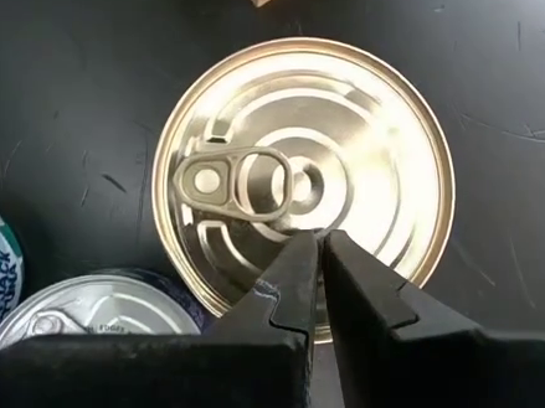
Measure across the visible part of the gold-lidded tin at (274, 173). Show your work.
Actual size ≈ 8.1 cm
Opposite edges: (153, 191), (446, 148)
Apparent size = √((446 - 153)² + (191 - 148)²) = 296 px
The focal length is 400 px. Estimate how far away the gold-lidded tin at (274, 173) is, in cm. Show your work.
Depth = focal length × actual size / apparent size = 400 × 8.1 / 296 = 10.9 cm
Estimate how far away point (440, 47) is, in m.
0.207
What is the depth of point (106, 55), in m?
0.189
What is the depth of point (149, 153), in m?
0.187
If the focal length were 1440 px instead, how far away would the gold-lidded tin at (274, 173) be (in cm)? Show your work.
Depth = focal length × actual size / apparent size = 1440 × 8.1 / 296 = 39.4 cm
